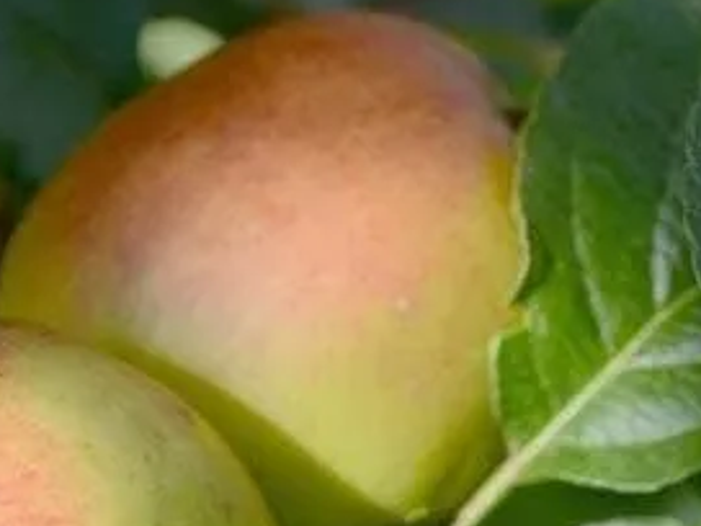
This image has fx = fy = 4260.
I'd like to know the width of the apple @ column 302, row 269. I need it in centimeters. 6.3 centimeters
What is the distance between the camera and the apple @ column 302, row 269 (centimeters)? 52.2 centimeters
